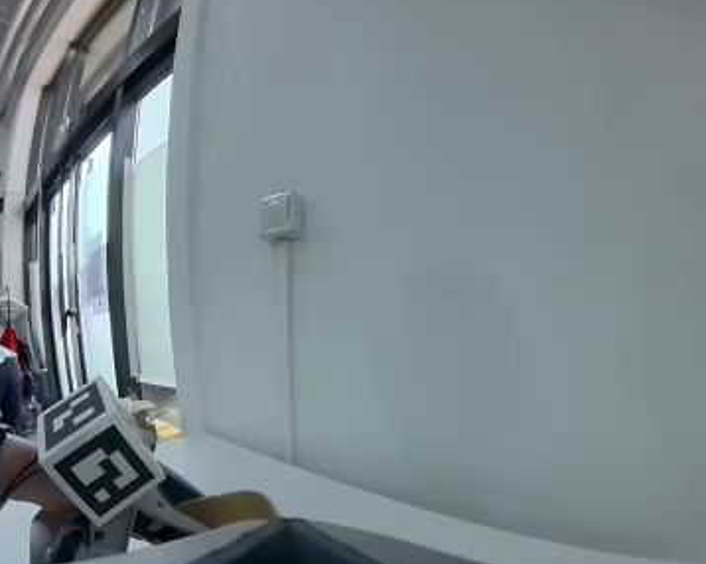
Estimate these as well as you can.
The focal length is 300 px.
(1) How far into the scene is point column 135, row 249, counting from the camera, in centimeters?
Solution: 139.2cm
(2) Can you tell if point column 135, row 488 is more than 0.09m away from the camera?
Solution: yep
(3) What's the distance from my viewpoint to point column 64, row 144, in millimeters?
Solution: 1708mm
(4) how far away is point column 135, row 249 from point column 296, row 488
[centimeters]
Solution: 155.7cm
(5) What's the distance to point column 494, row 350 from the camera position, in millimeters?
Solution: 450mm
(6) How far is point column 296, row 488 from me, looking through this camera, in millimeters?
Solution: 427mm
